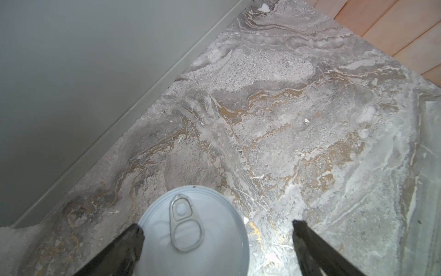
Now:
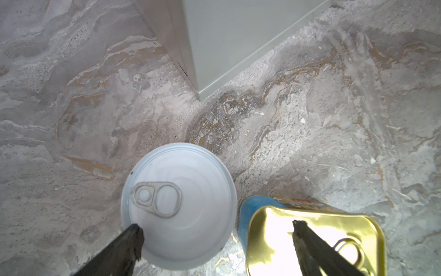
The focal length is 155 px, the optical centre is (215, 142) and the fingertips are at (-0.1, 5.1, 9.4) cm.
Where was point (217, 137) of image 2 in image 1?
[61, 263]
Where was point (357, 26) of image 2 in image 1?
[203, 92]
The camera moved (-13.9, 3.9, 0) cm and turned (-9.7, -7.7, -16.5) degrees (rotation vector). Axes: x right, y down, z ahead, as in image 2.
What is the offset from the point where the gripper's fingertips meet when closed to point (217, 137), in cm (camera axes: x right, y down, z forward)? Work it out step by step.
Same point in image 1: (61, 263)
Lens distortion: small
Without the rotation = (61, 263) rotated by (9.7, 7.7, 16.5) degrees = (89, 180)
Disparity in x = 89 - 217 = -128 px
Pixels from centre = 89 - 215 = -126 px
Depth = (focal length · move right - pixels from centre · move ahead) / disparity = (155 · (-13.9) - (-126) · 0) / (-128) = (-2154.5 - 0) / (-128) = -2154.5 / (-128) = 16.8 cm
Right of the camera ≈ 0.1 cm
Down from the camera ≈ -0.4 cm
Offset = (right, down, depth) - fingertips = (0.1, -0.4, 16.8) - (-0.1, 5.1, 9.4) = (0.2, -5.5, 7.4) cm
If I closed now, would that point be between the fingertips? no
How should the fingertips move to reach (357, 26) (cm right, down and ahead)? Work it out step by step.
Same point in image 1: (203, 92)
Lens distortion: small
Without the rotation = (203, 92) rotated by (9.7, 7.7, 16.5) degrees = (243, 63)
Disparity in x = 243 - 357 = -114 px
Pixels from centre = 243 - 215 = 28 px
Depth = (focal length · move right - pixels from centre · move ahead) / disparity = (155 · (-13.9) - 28 · 0) / (-114) = (-2154.5 - 0) / (-114) = -2154.5 / (-114) = 18.9 cm
Right of the camera ≈ 17.4 cm
Down from the camera ≈ -13.2 cm
Offset = (right, down, depth) - fingertips = (17.4, -13.2, 18.9) - (-0.1, 5.1, 9.4) = (17.5, -18.3, 9.5) cm
If I closed now, would that point be between the fingertips? no
